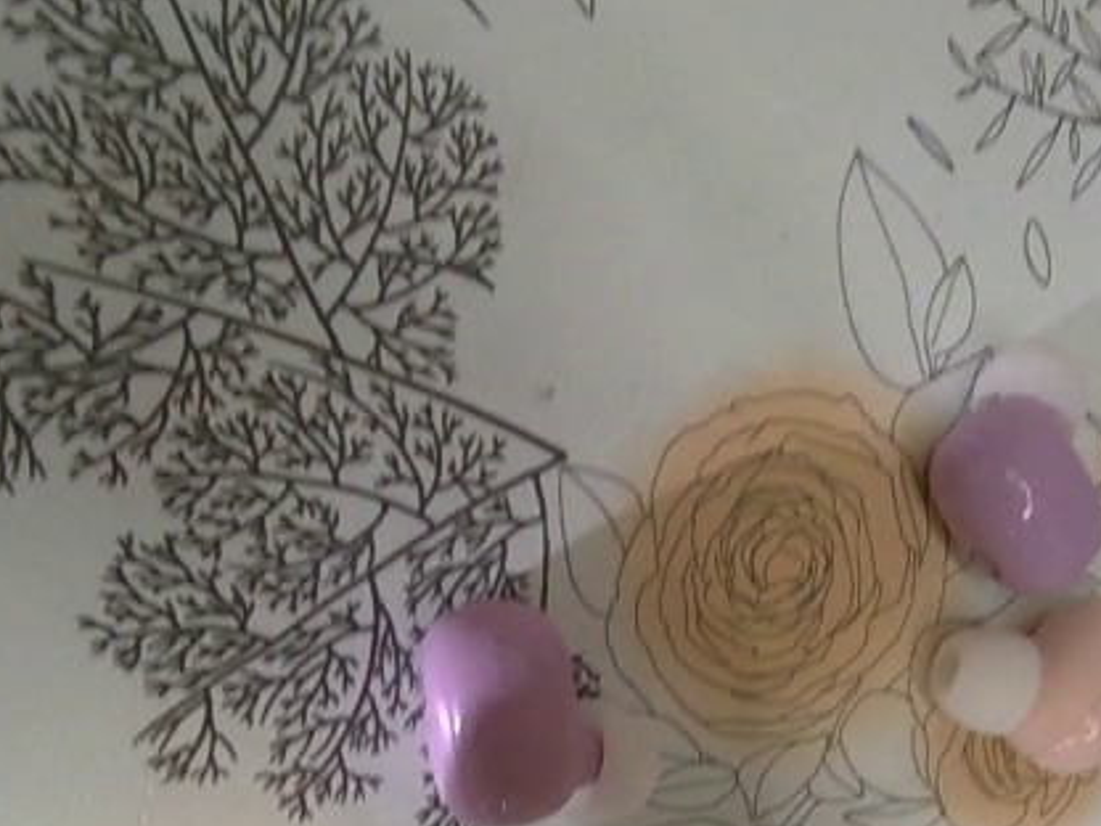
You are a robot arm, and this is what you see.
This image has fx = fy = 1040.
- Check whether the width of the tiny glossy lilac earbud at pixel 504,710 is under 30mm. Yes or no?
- yes
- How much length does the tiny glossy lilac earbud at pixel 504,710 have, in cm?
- Roughly 2.1cm.
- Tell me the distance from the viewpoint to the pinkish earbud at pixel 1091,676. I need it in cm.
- The depth is 11.4cm.
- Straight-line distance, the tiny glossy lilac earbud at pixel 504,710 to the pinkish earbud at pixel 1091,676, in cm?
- That's roughly 6.7cm.
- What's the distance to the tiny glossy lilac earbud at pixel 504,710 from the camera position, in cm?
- About 9.2cm from the camera.
